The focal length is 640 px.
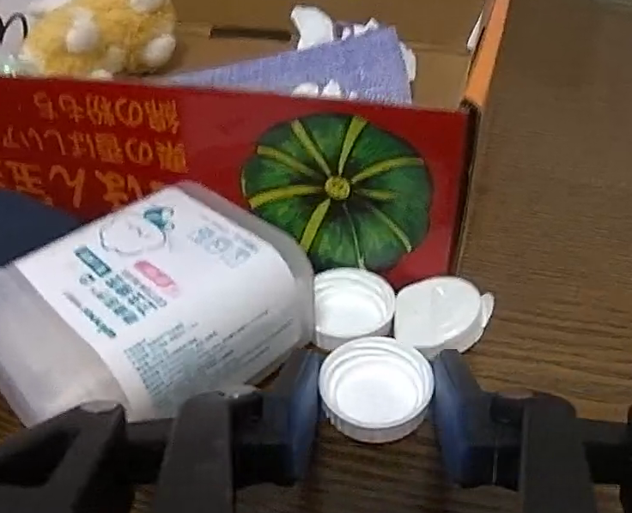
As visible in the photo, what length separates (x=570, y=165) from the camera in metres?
0.275

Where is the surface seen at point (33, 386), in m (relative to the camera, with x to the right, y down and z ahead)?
(-0.067, 0.031, 0.138)

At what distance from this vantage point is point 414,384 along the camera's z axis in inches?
4.89

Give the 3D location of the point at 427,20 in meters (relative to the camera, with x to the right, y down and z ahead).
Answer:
(0.067, -0.145, 0.369)

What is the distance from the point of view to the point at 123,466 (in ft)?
0.293

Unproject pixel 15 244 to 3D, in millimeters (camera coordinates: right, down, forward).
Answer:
(-99, -3, 193)

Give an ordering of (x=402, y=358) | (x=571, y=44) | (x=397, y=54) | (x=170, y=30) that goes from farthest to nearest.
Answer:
(x=571, y=44)
(x=170, y=30)
(x=397, y=54)
(x=402, y=358)

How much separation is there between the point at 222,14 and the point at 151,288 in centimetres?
30.6

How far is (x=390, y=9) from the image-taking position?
1.221 feet

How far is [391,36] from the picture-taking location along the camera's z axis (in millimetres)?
311

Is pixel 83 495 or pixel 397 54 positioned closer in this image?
pixel 83 495

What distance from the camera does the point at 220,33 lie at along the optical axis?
417mm

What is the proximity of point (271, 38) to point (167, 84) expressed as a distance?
246 mm

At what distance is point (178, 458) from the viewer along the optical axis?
80 mm

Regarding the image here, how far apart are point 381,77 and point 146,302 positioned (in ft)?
0.619

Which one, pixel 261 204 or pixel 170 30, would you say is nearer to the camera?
pixel 261 204

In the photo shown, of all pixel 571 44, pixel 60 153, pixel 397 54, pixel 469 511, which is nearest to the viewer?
pixel 469 511

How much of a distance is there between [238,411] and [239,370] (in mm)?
59

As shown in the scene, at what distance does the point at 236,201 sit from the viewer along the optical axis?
20.5 cm

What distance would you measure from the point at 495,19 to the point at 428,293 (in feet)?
0.360

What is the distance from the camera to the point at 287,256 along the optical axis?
168mm

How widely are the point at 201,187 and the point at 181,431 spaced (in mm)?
118

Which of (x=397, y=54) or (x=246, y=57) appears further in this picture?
(x=246, y=57)
